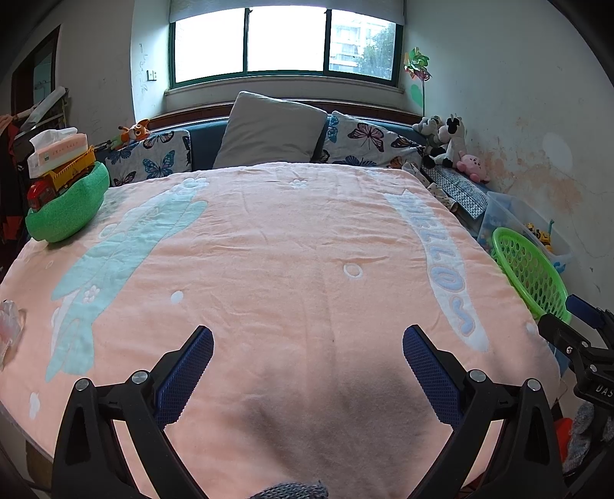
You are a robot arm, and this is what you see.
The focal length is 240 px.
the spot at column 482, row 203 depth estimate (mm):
857
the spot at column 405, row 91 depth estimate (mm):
1519
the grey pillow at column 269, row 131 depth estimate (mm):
1043
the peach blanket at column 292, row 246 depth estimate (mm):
331
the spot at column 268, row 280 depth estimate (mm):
282
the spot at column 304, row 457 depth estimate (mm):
138
